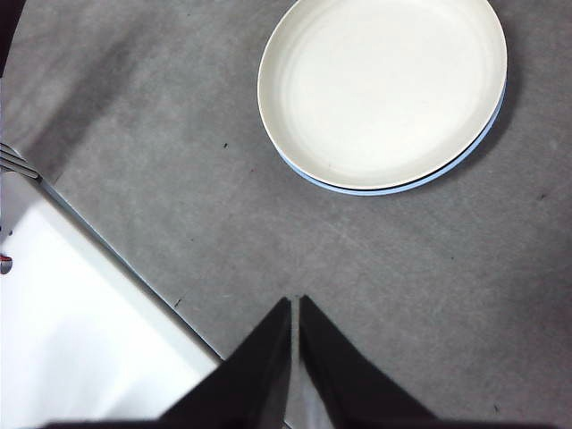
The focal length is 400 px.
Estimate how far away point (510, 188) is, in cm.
30.7
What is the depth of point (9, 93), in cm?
53.1
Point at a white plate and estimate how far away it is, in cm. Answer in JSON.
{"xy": [382, 89], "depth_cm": 35.7}
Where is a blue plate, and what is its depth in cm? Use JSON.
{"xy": [413, 185], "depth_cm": 30.9}
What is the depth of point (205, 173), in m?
0.399
